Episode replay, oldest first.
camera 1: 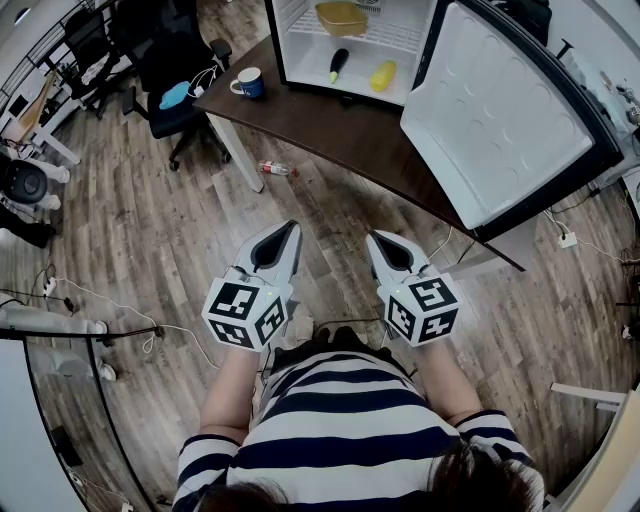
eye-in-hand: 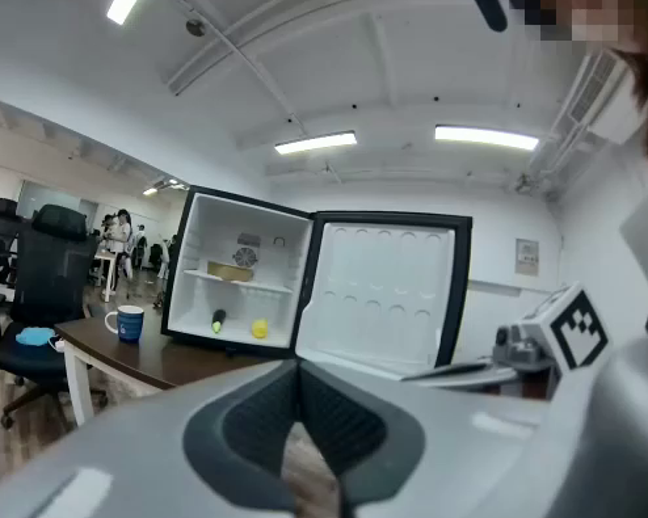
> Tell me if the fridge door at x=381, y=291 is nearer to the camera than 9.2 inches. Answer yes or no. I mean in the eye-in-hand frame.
No
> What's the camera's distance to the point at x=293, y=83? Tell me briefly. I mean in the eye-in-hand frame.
About 82.3 inches.
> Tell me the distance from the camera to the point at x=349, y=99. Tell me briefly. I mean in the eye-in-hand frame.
Looks like 89.0 inches.
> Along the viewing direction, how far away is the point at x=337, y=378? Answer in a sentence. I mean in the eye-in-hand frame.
I'd estimate 3.4 inches.
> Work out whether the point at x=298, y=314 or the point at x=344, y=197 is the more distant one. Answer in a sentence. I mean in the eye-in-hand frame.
The point at x=344, y=197 is deeper.
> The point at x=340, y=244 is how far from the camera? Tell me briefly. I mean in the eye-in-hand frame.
Depth: 22.3 inches.
